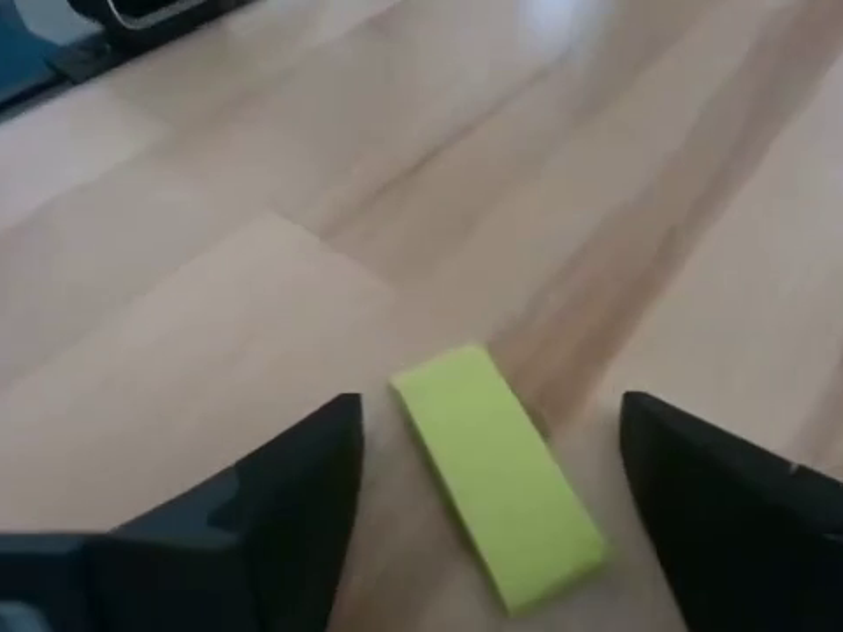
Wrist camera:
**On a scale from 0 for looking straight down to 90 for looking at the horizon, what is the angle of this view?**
34 deg.

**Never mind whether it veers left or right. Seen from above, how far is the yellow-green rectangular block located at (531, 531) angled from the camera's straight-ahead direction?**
22 deg.

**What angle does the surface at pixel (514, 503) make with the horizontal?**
1 deg.

